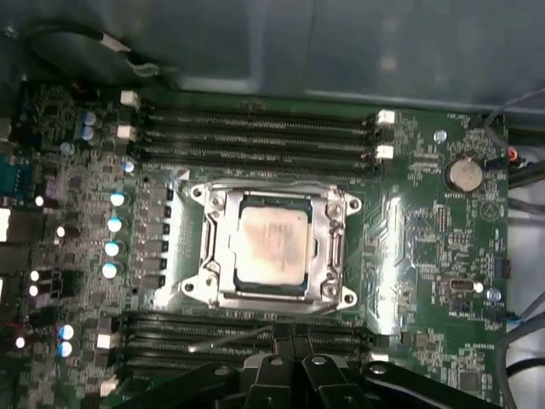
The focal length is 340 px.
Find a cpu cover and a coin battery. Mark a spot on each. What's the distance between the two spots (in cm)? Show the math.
Cpu cover: at (334, 249), depth ~ 19.5 cm
Coin battery: at (465, 174), depth ~ 20.1 cm
Offset across the image ~ 9.1 cm
Depth offset = 20.1 - 19.5 = 0.6 cm
Total distance = sqrt(offset across the image**2 + depth offset**2) = sqrt(9.1**2 + 0.6**2) = 9.1 cm
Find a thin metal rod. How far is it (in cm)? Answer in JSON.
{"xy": [230, 339], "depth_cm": 19.5}
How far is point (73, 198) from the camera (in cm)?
20.1
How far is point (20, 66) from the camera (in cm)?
17.3
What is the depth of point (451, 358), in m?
0.197
